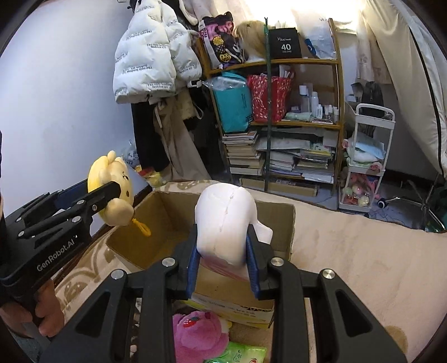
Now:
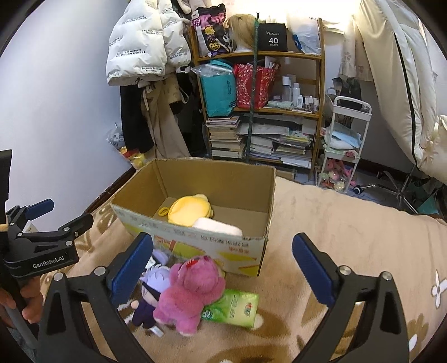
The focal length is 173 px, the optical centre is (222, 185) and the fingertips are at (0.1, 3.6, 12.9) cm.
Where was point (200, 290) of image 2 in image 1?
[199, 348]
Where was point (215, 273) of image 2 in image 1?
[217, 332]
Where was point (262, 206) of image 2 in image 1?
[281, 245]
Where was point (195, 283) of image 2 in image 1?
[192, 342]
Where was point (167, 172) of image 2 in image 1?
[172, 205]
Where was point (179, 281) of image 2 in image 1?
[176, 337]
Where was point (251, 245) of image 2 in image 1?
[257, 314]
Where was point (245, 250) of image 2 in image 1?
[251, 315]
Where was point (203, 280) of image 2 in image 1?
[202, 340]
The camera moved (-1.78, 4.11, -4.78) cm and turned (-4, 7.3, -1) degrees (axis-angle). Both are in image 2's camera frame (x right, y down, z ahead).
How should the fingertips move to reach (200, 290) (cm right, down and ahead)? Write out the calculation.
Same point in image 1: (199, 348)
Lens distortion: too large to triangulate
Depth ≈ 17.8 cm
Right of the camera ≈ -2.6 cm
Down from the camera ≈ 12.5 cm
Offset = (right, down, depth) - fingertips = (-2.6, 12.5, 17.8) - (0.1, 3.6, 12.9) = (-2.7, 8.9, 4.9) cm
Would closing now pinch that exact spot? no
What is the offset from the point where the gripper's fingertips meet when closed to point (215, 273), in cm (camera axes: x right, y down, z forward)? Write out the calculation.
Same point in image 1: (217, 332)
Lens distortion: too large to triangulate
Depth ≈ 19.4 cm
Right of the camera ≈ -0.9 cm
Down from the camera ≈ 10.8 cm
Offset = (right, down, depth) - fingertips = (-0.9, 10.8, 19.4) - (0.1, 3.6, 12.9) = (-1.0, 7.2, 6.5) cm
Would closing now pinch that exact spot? no
